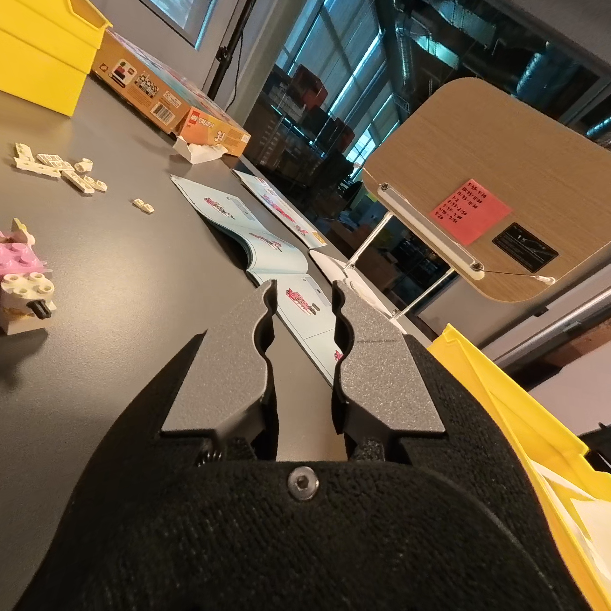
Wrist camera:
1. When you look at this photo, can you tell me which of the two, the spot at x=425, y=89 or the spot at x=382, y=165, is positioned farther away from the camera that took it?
The spot at x=425, y=89.
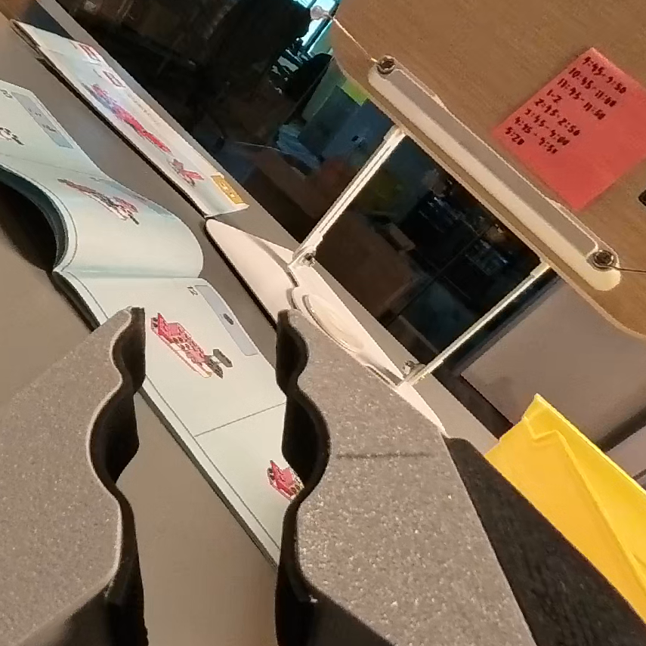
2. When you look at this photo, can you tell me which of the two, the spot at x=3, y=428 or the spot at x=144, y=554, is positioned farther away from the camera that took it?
The spot at x=144, y=554.
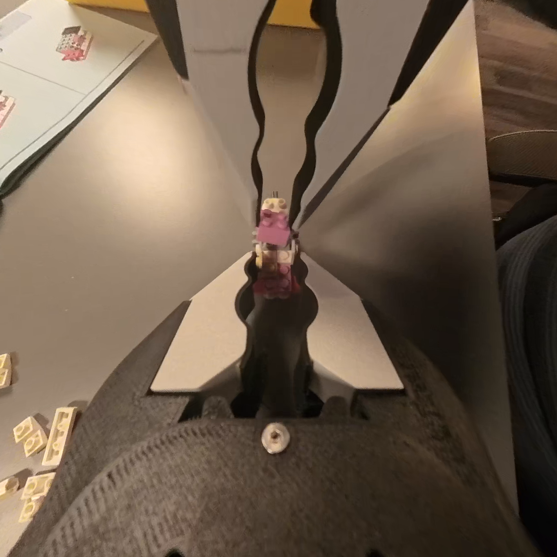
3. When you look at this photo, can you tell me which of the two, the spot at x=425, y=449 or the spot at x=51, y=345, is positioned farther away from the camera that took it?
The spot at x=51, y=345.
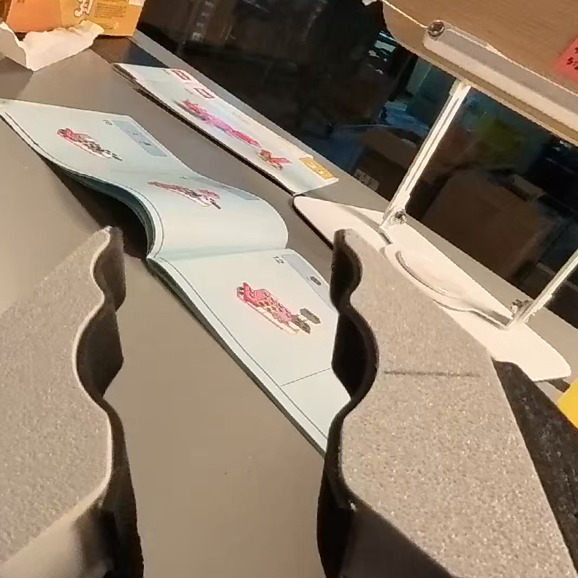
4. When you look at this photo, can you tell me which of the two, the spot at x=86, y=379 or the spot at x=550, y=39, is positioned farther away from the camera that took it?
The spot at x=550, y=39.
